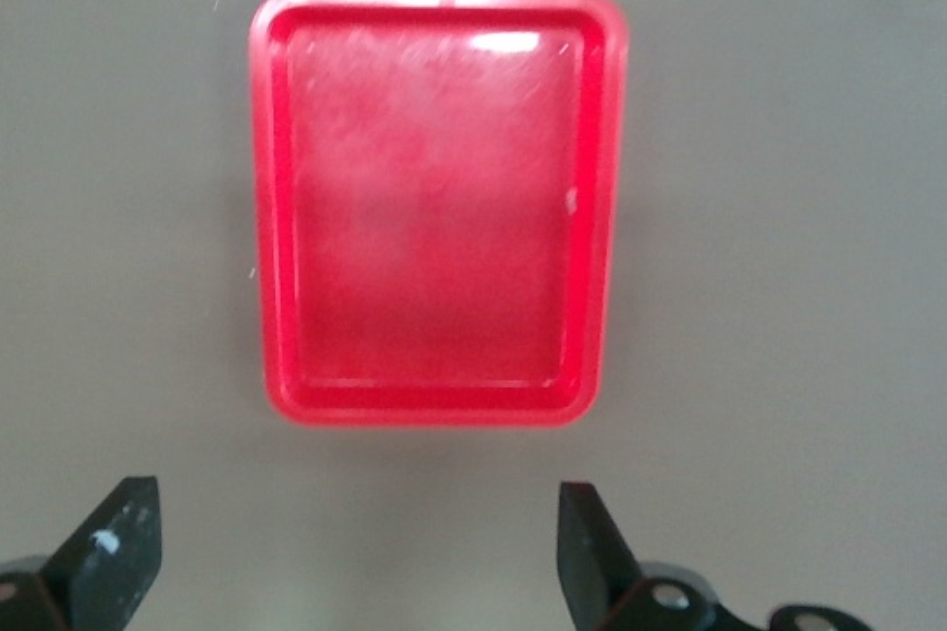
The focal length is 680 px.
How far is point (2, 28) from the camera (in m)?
0.503
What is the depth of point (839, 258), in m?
0.547
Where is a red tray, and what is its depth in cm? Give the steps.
Pixel: (435, 123)
Edges: (258, 204), (610, 208)
Size in pixels = √((610 - 258)² + (208 - 204)²) = 352 px
Real size ≈ 26.5 cm
Distance from the camera = focal length · real size / size in pixels = 680 · 26.5 / 352 = 51.2 cm
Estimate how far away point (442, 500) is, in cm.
59.9
